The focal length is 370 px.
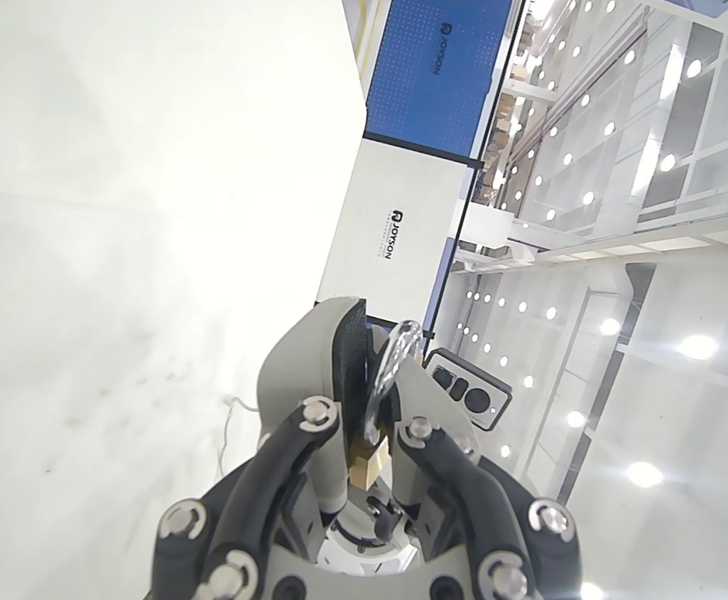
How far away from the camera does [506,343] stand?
966.1cm

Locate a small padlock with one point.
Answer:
(369, 464)

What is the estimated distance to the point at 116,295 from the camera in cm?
18.8

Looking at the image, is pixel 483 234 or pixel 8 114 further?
pixel 483 234

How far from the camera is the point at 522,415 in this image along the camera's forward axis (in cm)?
884.7

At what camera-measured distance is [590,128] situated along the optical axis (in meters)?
7.884

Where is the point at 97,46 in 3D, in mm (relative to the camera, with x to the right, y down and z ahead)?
(-100, -95, 142)

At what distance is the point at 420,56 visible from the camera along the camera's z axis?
9.891ft

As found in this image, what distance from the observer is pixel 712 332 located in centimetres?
589.2

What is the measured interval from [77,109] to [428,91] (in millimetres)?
3340

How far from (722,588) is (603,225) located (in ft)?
21.217

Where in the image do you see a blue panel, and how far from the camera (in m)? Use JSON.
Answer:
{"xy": [441, 60], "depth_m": 2.998}

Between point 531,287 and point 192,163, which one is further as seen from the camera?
point 531,287

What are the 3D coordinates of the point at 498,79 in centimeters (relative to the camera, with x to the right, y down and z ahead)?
(104.0, -170.4, 295.1)

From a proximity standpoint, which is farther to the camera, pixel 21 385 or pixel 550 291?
pixel 550 291

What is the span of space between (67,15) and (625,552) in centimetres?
866.8

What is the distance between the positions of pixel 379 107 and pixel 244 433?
313.5 cm

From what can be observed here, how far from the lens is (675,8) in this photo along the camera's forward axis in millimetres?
2720

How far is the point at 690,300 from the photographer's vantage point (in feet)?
20.940
